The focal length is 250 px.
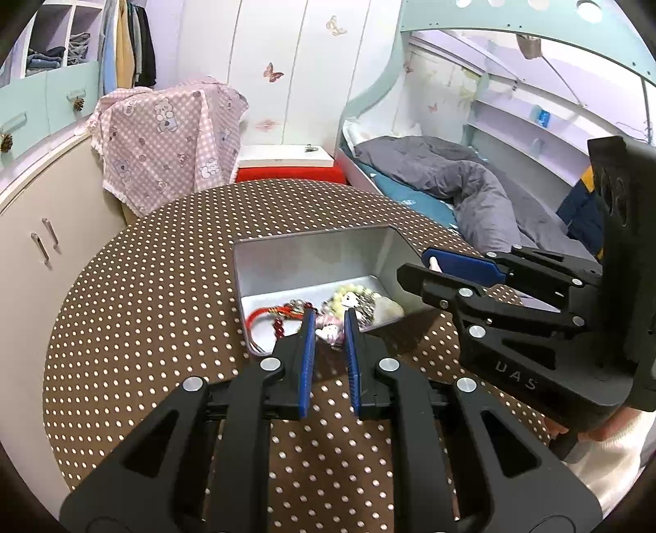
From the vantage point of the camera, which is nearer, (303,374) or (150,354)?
(303,374)

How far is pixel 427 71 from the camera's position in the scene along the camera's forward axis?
1395 millimetres

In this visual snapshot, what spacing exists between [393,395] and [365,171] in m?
1.370

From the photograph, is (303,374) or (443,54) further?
(443,54)

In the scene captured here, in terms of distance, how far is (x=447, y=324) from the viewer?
233 millimetres

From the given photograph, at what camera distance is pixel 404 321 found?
0.152 meters

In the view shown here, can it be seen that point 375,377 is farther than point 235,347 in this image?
No

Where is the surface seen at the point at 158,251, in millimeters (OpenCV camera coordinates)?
(-196, -2, 244)

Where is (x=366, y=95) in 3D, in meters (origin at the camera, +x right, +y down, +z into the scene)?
(0.250, -1.061, 1.458)

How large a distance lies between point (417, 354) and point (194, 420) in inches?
7.73

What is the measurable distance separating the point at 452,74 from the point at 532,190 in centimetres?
105.7

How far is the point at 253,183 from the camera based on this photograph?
0.394 m

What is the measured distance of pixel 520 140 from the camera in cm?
129.0

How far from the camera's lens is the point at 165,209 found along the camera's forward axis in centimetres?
30.7

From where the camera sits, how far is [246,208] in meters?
0.335

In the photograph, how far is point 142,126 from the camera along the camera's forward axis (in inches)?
25.57

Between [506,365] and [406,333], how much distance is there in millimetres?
104

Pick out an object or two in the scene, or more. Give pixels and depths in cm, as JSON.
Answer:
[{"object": "pink charm", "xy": [330, 331], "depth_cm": 12.4}, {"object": "dotted brown worktop", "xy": [135, 312], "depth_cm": 18.1}]
